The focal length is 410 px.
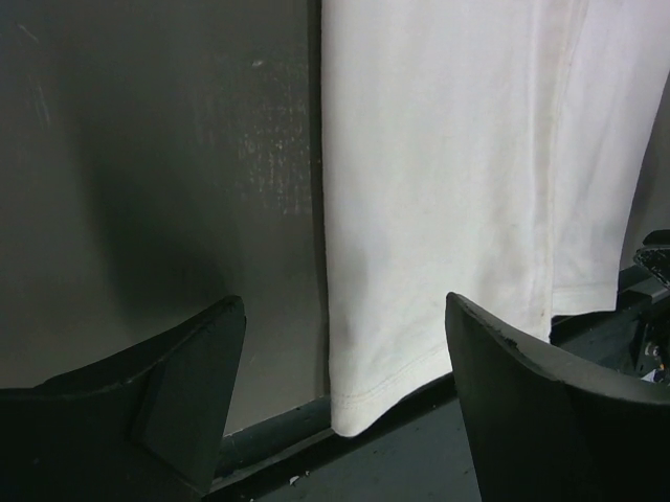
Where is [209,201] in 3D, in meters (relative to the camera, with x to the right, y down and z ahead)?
(-0.044, -0.017, 0.138)

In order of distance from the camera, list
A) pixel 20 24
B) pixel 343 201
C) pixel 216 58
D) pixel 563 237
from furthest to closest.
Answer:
pixel 563 237
pixel 343 201
pixel 216 58
pixel 20 24

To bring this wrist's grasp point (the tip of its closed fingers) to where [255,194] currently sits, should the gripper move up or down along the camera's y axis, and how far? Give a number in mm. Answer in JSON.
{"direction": "up", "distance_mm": 40}

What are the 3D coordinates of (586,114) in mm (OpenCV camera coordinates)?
(140, -78, 229)

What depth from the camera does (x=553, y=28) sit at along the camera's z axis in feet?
0.643

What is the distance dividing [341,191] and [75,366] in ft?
0.360

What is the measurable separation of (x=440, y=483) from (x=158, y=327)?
221 mm

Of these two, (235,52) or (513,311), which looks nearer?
(235,52)

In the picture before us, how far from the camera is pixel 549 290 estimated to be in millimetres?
220

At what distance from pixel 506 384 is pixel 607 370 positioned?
0.066 feet

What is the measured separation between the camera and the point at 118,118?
117mm

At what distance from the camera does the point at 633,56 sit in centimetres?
23.7

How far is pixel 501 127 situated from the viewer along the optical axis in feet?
0.631

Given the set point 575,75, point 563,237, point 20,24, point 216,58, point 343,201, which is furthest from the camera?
point 563,237

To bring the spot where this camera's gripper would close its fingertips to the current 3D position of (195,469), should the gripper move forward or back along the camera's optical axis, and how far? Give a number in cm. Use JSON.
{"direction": "back", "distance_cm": 5.0}

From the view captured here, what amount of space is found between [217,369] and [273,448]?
0.100m

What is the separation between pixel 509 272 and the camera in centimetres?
21.7

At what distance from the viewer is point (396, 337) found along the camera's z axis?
7.68 inches

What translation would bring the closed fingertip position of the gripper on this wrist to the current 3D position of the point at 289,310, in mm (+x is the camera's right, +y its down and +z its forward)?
(-22, 5, 18)

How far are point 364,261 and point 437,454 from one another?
0.509 ft

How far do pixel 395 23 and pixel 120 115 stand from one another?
3.96 inches

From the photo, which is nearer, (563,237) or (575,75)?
(575,75)

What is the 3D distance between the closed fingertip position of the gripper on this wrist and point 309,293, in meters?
0.025

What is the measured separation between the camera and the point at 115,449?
66 mm

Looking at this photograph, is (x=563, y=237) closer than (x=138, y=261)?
No

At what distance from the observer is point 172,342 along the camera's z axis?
3.81 inches

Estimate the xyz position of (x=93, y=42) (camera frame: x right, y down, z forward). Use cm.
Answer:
(-6.7, -5.7, 10.9)
